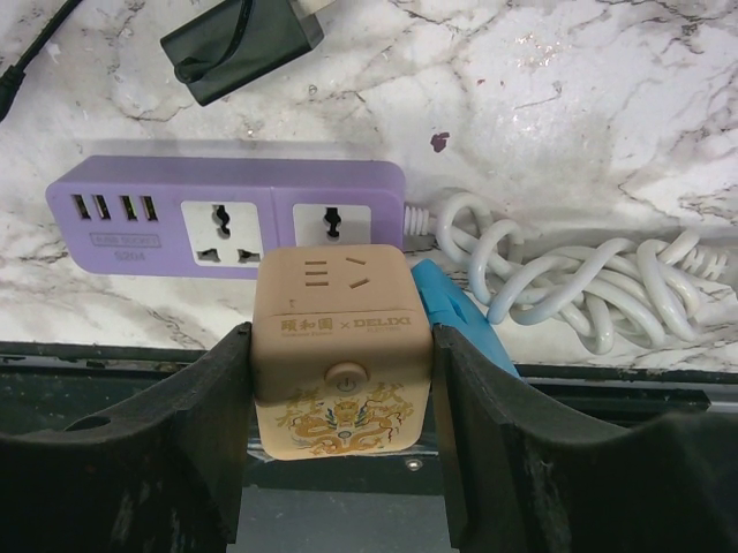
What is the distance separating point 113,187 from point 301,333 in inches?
4.77

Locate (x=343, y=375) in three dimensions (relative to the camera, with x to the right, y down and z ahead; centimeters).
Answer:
(-0.9, 2.8, 13.3)

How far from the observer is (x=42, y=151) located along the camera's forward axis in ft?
0.712

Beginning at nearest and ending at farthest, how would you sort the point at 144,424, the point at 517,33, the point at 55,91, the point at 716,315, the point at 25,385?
the point at 144,424, the point at 517,33, the point at 55,91, the point at 716,315, the point at 25,385

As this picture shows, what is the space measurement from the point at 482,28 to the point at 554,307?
11.9 centimetres

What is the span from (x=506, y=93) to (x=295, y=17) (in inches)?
3.70

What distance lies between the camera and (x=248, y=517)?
0.409 m

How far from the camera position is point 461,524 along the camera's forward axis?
10.5 centimetres

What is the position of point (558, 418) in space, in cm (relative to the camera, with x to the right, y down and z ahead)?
(3.2, 2.4, 7.8)

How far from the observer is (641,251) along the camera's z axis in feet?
0.685

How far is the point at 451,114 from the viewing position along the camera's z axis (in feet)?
0.652

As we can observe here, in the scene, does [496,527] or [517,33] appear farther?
[517,33]

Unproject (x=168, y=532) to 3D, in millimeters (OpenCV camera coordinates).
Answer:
(-35, 43, 76)

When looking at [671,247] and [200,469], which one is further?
[671,247]

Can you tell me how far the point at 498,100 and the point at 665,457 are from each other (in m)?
0.184

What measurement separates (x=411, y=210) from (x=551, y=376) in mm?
154

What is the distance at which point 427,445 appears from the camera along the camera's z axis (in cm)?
33.5

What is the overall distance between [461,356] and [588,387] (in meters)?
0.225

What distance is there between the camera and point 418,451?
13.29 inches

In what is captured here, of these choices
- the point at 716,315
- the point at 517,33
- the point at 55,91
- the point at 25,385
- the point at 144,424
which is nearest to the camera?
the point at 144,424

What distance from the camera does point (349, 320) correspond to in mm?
138

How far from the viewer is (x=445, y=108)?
197 millimetres

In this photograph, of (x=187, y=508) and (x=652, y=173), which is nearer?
(x=187, y=508)
